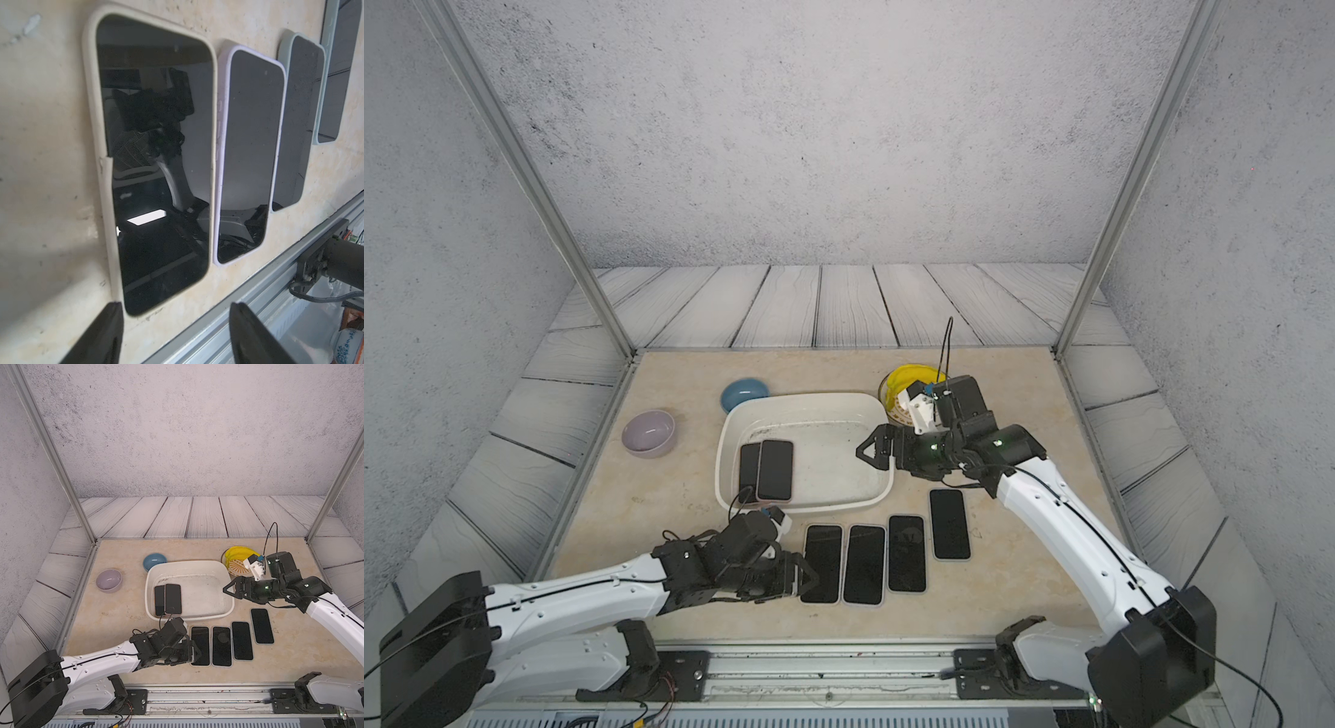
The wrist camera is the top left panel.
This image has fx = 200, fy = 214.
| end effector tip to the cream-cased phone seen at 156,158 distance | 69 mm |
